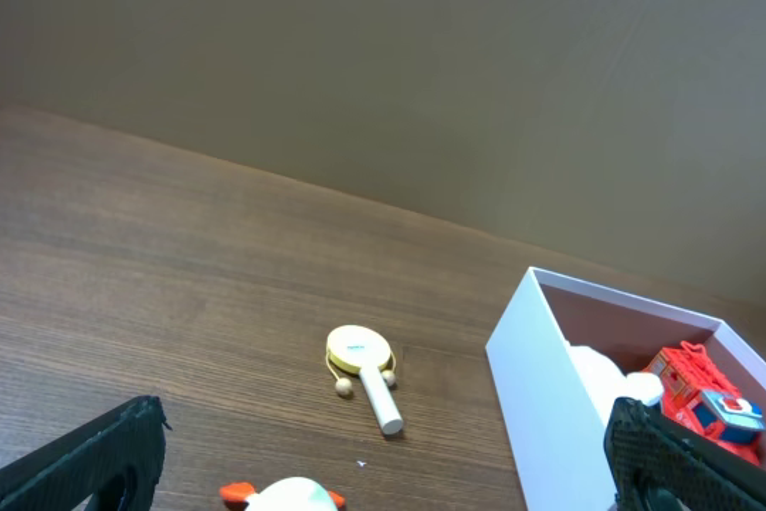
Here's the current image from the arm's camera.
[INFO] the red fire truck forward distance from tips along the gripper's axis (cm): 18.3
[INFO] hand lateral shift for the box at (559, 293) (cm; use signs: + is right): 13.9
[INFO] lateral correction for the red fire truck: right
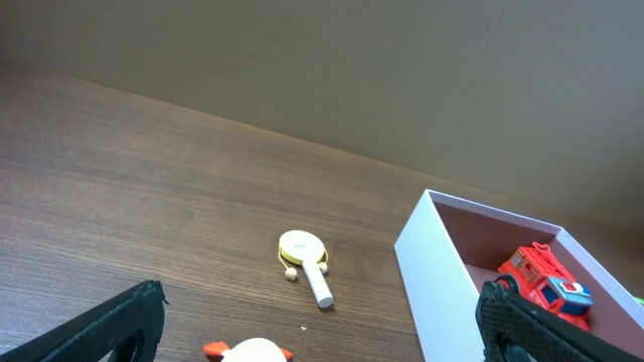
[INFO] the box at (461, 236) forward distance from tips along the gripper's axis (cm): 25.8
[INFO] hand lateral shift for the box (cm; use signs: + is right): 16.8
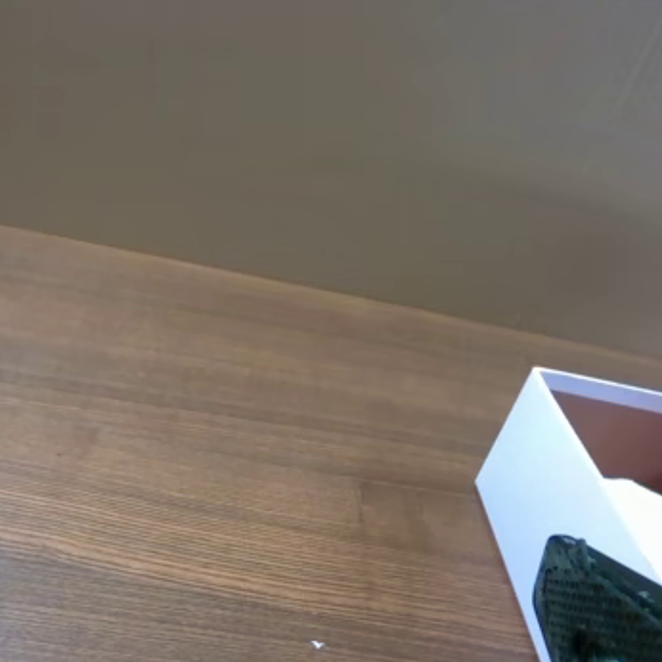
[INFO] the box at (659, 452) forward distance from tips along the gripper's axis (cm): 24.1
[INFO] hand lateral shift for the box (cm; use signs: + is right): 25.6
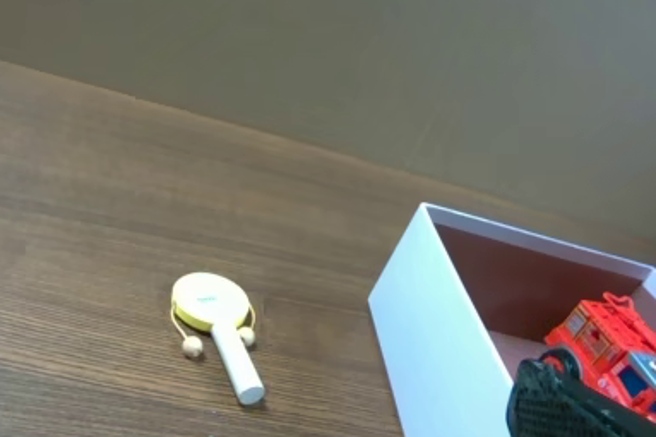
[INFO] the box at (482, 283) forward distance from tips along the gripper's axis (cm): 25.8
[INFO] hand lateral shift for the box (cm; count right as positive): 16.8
